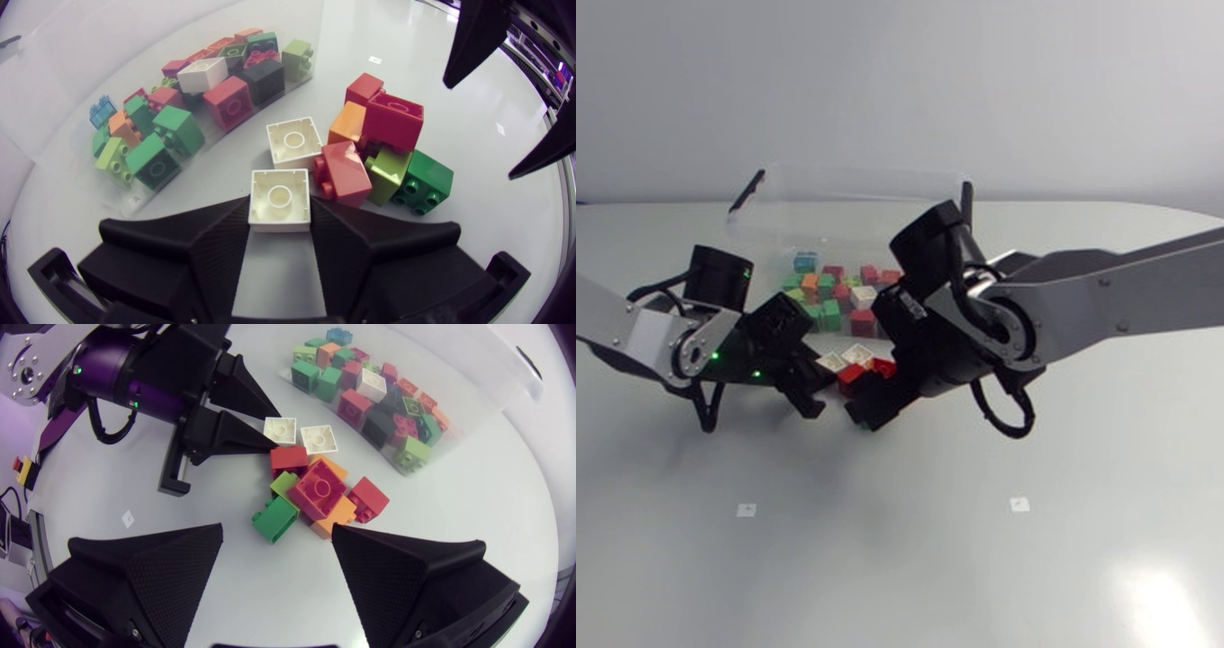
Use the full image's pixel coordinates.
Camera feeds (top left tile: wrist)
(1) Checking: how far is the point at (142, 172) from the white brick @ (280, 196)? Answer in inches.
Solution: Best guess: 3.7 inches.
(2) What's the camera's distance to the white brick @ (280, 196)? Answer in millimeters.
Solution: It's roughly 110 millimeters from the lens.
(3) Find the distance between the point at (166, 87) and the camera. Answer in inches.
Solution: The camera is 3.8 inches from the point at (166, 87).
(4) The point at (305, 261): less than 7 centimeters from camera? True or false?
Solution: false
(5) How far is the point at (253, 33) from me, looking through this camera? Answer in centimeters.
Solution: Looks like 11.4 centimeters.
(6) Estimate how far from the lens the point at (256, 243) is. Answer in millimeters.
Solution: Maybe 111 millimeters.
